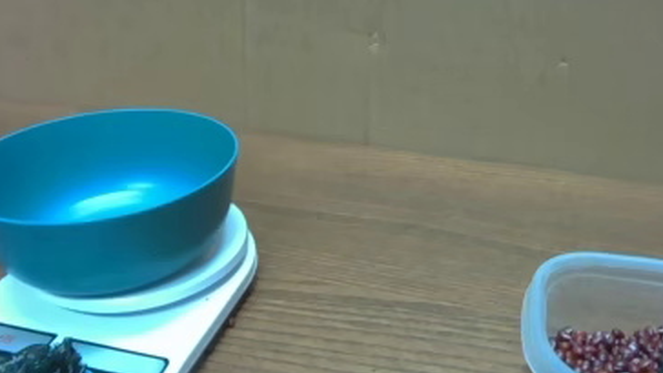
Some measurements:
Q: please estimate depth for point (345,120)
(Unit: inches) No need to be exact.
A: Approx. 26 inches.
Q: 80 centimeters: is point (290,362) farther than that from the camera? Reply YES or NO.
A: NO.
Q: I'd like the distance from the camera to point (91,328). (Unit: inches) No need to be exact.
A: Approx. 14 inches.
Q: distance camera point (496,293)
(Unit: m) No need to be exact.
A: Approx. 0.42 meters.
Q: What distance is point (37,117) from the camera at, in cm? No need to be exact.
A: Approx. 74 centimeters.
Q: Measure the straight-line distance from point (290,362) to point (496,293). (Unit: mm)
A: Approx. 155 millimeters.
